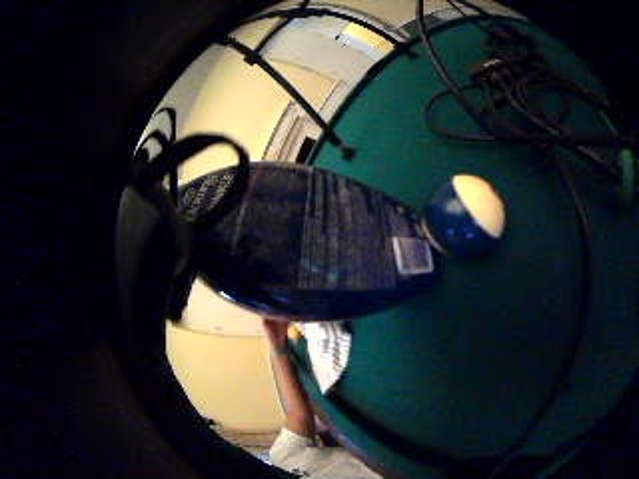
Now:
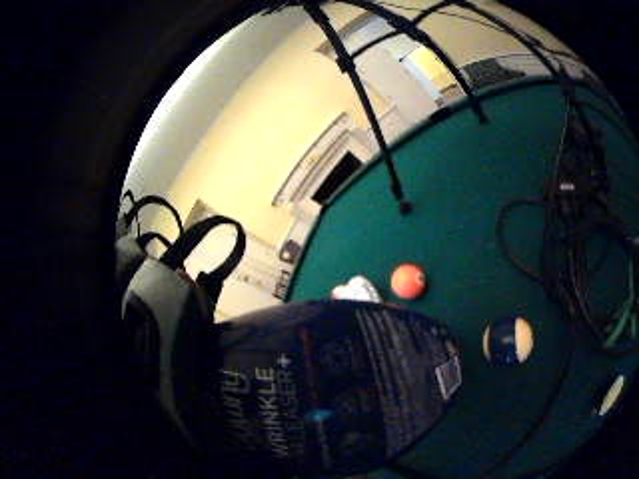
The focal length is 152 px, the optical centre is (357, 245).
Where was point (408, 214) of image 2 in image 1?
[354, 157]
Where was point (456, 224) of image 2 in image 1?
[391, 141]
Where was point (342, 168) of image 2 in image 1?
[305, 155]
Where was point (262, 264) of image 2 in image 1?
hidden
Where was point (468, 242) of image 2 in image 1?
[404, 149]
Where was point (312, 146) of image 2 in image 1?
[268, 145]
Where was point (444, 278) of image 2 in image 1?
[389, 192]
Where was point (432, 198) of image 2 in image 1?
[369, 134]
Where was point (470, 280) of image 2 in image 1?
[413, 179]
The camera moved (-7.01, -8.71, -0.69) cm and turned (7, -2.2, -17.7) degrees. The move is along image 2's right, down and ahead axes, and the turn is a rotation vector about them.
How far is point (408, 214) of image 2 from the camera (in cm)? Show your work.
In image 1: (354, 157)
Lens distortion: too large to triangulate
Estimated depth ~ 38.5 cm
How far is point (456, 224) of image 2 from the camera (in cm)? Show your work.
In image 1: (391, 141)
Lens distortion: too large to triangulate
Estimated depth ~ 25.4 cm
